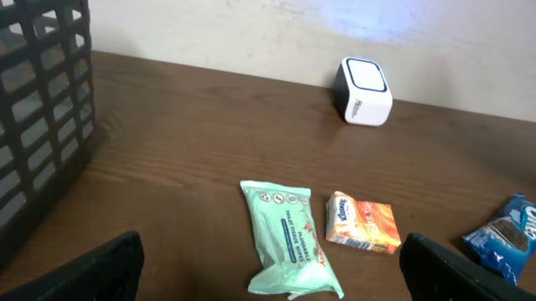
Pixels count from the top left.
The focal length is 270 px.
If both were the same real size, which would look bigger in the photo: the scanner or the orange packet at (361, 221)? the orange packet
If only the left half of the picture were blacked out, would the scanner be mostly blacked out too? no
Which wording, farther from or closer to, turns 'the wipes packet at (288, 242) is ___ the lens than the scanner' into an incorrect statement? farther from
